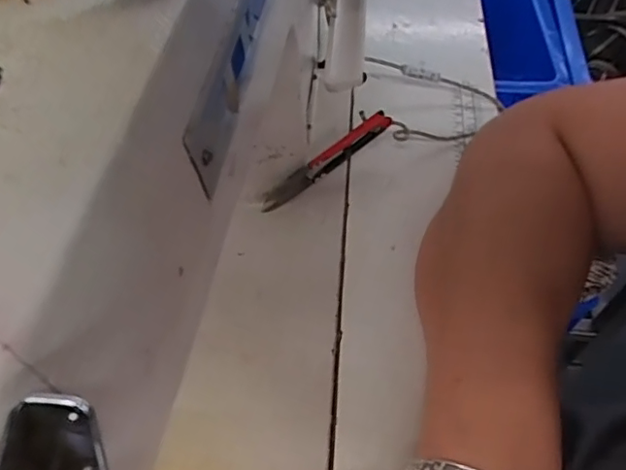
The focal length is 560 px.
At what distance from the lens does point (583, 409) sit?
468mm

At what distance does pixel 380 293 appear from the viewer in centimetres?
33.8

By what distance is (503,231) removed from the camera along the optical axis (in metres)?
0.287

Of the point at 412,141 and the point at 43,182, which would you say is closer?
the point at 43,182

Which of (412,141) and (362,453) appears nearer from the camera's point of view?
(362,453)

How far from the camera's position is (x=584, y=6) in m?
0.739

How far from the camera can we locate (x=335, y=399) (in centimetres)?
30.4

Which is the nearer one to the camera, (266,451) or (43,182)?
(43,182)

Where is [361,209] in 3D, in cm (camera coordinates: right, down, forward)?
(3.3, -1.7, 37.7)

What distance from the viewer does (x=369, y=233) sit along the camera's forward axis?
14.36 inches

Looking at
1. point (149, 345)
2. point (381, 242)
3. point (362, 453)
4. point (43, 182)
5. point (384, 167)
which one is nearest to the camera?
point (43, 182)

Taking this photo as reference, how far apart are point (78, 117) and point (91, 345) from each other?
45mm

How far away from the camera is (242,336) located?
32.5cm

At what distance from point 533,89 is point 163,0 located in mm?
499

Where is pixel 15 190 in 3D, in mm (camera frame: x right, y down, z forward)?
(-53, -8, 98)

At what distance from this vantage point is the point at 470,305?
0.266 meters

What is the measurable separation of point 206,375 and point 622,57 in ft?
2.035

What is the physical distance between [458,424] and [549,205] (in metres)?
0.130

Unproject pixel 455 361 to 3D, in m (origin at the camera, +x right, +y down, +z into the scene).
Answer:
(0.063, 0.056, 0.249)

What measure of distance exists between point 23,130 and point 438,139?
1.113 ft

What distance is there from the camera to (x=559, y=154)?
30.1cm

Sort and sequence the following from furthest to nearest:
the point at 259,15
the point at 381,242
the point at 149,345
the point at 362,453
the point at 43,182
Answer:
the point at 381,242 → the point at 362,453 → the point at 259,15 → the point at 149,345 → the point at 43,182

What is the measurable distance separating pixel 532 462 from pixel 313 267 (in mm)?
169
